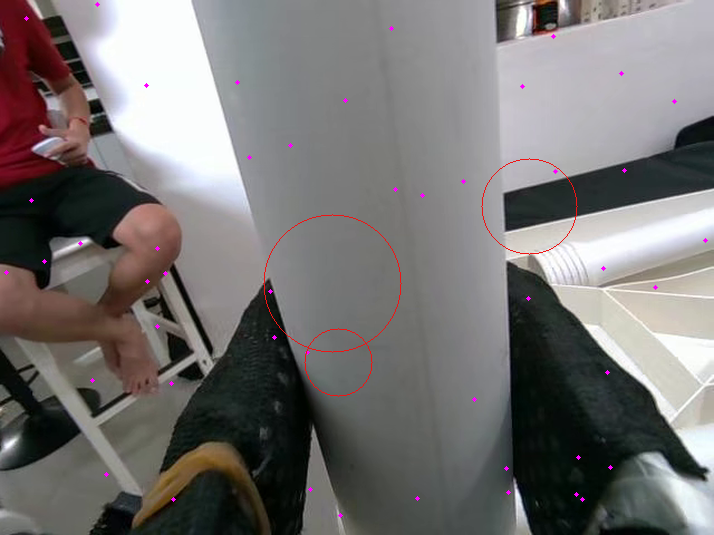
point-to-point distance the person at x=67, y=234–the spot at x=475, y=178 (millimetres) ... 1139
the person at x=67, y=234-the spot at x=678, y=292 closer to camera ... spot at x=678, y=292
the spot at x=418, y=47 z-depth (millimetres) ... 51
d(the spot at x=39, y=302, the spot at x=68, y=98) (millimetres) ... 512
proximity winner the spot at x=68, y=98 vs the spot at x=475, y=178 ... spot at x=475, y=178
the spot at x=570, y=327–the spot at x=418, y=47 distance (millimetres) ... 44
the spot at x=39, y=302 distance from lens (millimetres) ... 896
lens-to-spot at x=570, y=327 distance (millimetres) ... 66
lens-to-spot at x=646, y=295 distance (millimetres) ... 309
